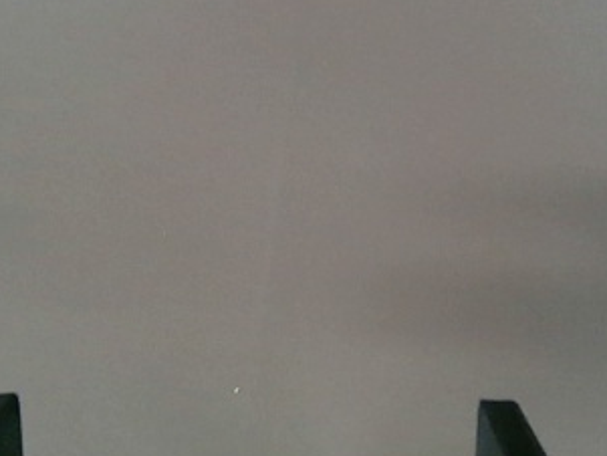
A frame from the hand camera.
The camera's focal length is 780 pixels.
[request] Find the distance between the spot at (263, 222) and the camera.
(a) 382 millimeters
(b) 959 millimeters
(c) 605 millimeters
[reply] c
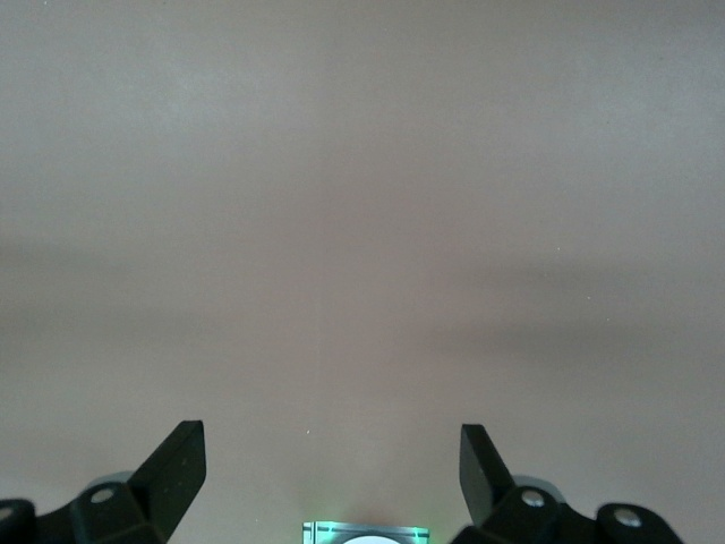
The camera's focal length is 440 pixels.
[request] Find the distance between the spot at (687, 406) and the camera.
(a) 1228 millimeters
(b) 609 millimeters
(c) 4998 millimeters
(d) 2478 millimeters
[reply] b
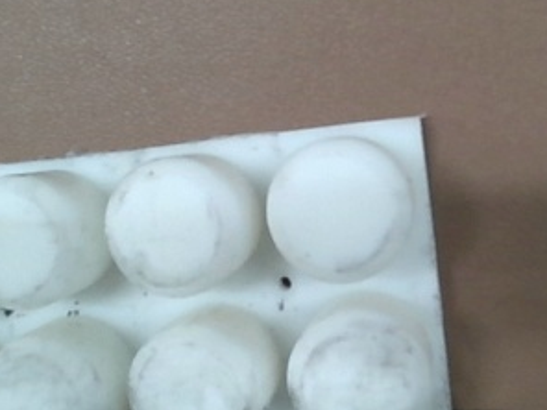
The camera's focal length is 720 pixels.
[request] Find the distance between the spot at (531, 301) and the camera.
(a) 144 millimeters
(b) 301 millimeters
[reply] a
